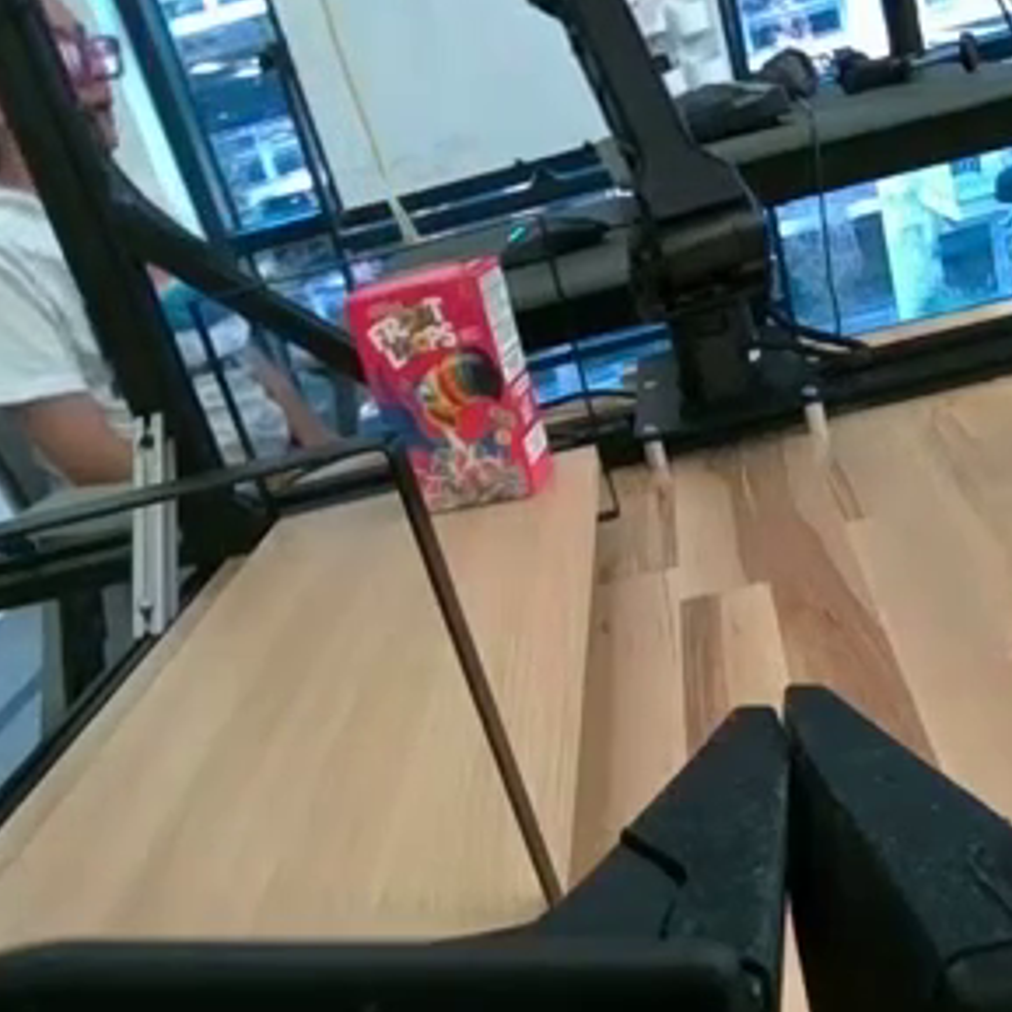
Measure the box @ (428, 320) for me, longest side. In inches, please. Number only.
4.9

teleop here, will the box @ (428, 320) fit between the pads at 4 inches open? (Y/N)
Y.

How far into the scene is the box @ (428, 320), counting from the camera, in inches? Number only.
22.5

